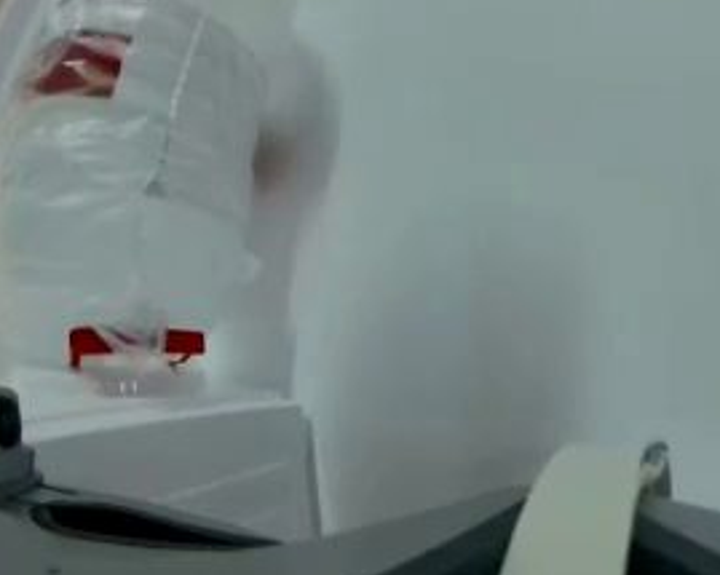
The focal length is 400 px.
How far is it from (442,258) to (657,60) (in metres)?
0.26

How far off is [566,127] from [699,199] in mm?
129

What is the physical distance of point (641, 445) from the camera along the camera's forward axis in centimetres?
23.0

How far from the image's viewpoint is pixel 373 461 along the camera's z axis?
359 mm

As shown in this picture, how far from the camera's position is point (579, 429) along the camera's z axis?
10.18 inches

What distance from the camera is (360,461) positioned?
0.37m

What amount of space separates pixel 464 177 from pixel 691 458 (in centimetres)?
29.8

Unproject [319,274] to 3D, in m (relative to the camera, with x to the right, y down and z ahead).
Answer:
(-0.039, -0.013, 0.417)

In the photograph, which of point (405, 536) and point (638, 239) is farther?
point (638, 239)

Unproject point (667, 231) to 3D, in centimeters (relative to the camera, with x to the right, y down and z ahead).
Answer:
(21.9, -4.5, 23.4)

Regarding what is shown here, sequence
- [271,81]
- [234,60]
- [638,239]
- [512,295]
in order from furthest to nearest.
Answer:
[271,81] → [234,60] → [512,295] → [638,239]

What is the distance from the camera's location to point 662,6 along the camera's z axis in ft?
0.82

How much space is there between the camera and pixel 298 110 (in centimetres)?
47.4

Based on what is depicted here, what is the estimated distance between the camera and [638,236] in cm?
24.7

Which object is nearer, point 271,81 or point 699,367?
point 699,367

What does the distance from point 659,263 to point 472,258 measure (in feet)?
0.50

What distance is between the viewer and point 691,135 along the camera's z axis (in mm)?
228

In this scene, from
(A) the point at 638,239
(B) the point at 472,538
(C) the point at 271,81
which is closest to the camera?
(B) the point at 472,538

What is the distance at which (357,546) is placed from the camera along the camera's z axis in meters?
0.07

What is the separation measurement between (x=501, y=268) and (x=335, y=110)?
10.23 inches

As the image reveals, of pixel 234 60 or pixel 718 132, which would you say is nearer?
pixel 718 132

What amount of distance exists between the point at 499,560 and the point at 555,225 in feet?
0.90

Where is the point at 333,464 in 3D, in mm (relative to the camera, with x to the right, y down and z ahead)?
(-33, 163, 385)
